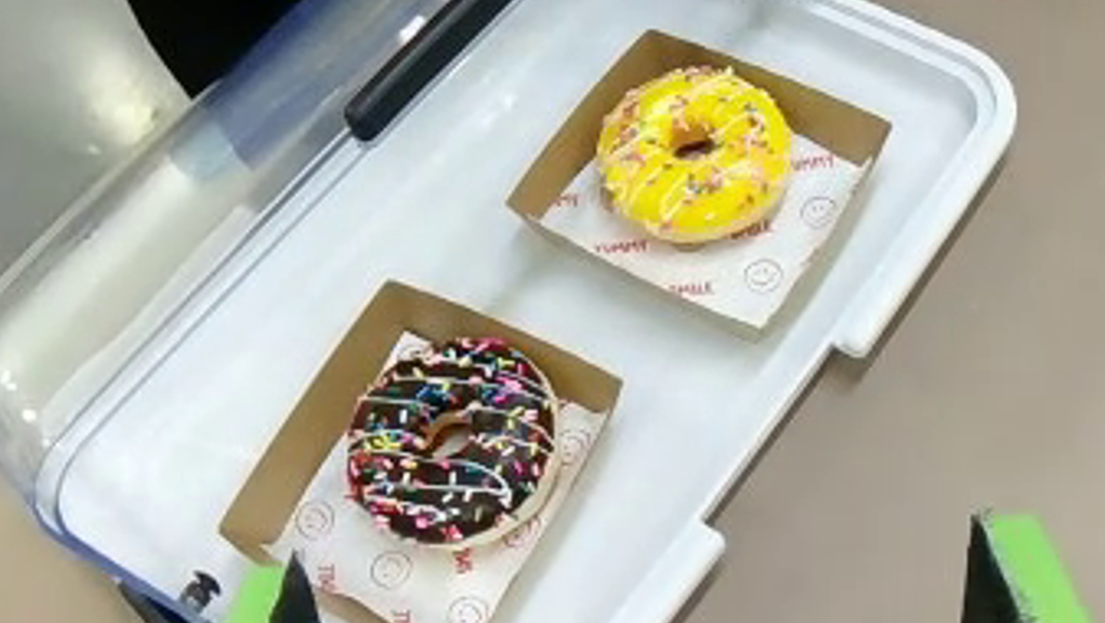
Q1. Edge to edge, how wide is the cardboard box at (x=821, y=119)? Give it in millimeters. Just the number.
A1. 142

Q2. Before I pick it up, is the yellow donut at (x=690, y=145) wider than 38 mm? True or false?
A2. True

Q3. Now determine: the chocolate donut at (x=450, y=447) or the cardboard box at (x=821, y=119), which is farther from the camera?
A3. cardboard box

